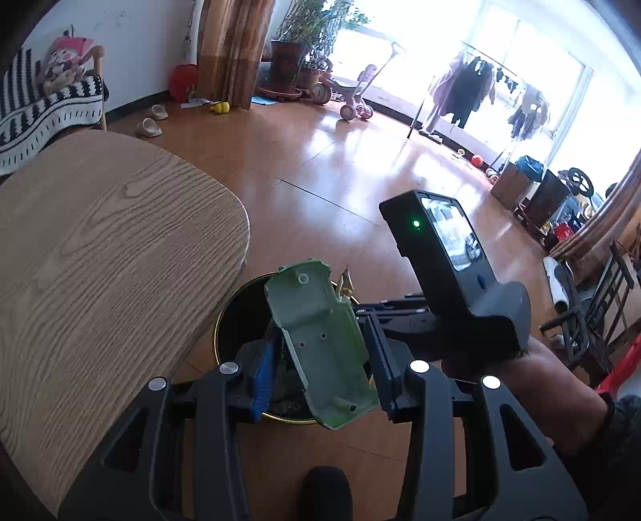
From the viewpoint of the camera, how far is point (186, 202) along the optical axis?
0.192 m

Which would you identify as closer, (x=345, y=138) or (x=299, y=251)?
(x=299, y=251)

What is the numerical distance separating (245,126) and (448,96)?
6.152 feet

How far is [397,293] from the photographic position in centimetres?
83.7

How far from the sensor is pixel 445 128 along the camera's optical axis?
2.485 meters

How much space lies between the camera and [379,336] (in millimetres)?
95

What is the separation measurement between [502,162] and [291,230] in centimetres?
309.7

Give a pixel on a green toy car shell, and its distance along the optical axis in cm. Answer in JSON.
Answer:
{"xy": [320, 341], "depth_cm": 10.8}

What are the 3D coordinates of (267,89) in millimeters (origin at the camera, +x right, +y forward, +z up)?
(-516, 1867, 1608)

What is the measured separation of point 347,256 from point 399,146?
61.97 inches

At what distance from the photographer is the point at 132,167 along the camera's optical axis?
0.204 metres

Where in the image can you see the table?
(100, 261)

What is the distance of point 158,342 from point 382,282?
800mm

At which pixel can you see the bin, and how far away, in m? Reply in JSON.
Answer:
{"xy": [240, 320], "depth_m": 0.388}

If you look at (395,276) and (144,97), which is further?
(144,97)

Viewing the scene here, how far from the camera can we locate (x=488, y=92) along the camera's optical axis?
5.023 feet

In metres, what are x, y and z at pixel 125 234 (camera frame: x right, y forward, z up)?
(-0.159, 0.152, 0.022)

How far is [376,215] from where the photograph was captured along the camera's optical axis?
1.113 meters

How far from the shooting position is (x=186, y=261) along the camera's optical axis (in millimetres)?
157
